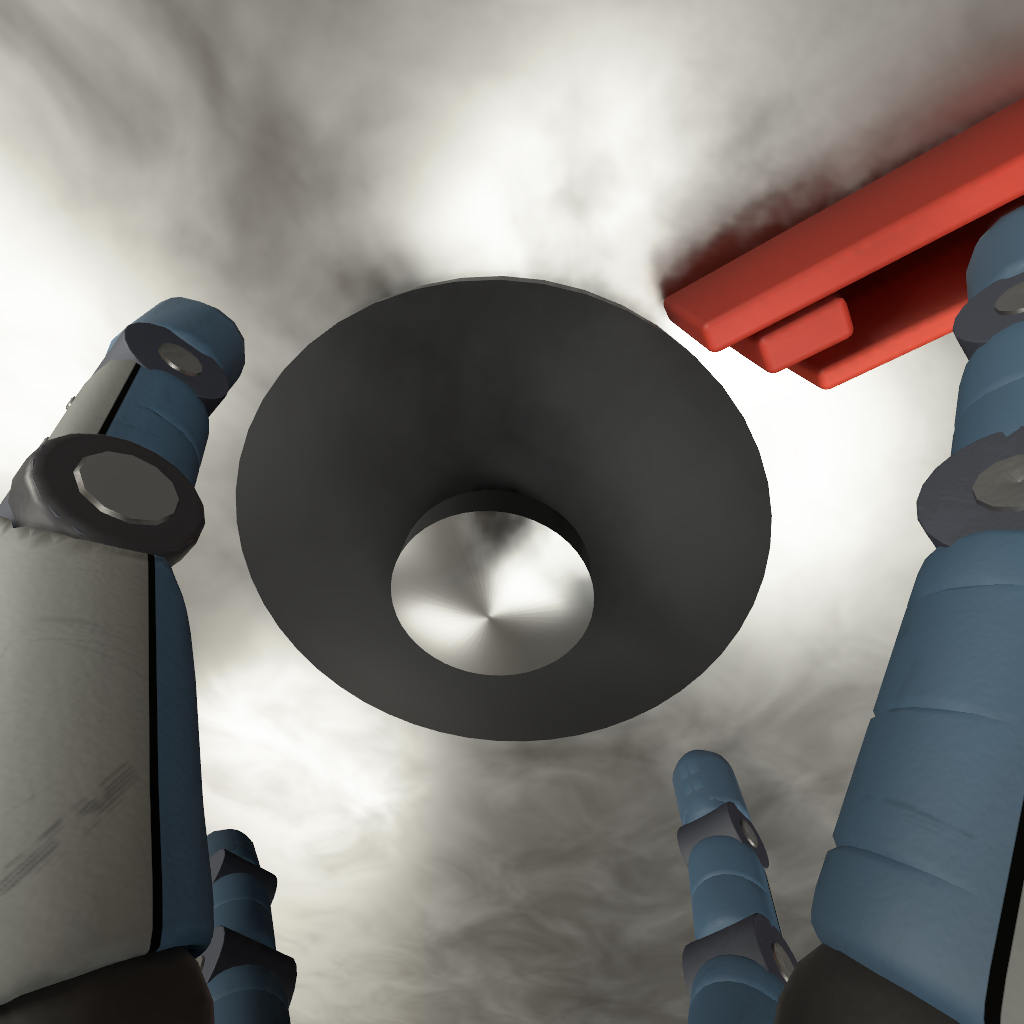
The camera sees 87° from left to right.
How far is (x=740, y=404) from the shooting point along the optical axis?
0.184 metres

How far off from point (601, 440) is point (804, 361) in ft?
0.199

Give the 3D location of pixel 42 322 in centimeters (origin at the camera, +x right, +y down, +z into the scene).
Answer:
(-16.1, -6.5, 18.6)

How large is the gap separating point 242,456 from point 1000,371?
0.199m

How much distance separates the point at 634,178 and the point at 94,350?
0.618ft

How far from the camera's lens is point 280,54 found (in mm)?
147

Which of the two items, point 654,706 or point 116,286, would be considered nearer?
point 116,286

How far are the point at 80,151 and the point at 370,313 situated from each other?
9.7cm

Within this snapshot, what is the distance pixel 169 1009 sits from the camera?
3.7 centimetres

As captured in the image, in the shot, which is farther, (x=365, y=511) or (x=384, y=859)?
(x=384, y=859)

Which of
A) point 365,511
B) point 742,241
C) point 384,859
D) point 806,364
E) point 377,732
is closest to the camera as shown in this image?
point 806,364

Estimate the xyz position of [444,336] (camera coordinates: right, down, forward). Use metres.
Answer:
(-0.021, -0.054, 0.165)

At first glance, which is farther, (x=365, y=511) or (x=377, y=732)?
(x=377, y=732)

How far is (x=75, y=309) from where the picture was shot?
0.183m

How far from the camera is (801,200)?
6.12 inches

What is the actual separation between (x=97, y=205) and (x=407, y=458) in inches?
4.78

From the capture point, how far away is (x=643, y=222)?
160 millimetres

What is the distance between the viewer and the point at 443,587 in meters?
0.179

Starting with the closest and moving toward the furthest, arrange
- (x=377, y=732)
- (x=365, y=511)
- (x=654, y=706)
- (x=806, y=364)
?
1. (x=806, y=364)
2. (x=365, y=511)
3. (x=654, y=706)
4. (x=377, y=732)

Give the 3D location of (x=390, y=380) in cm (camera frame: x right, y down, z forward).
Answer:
(-3.9, -4.2, 17.2)

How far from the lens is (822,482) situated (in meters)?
0.196

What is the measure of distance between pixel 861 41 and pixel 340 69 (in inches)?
5.37

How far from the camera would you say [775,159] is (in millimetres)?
151
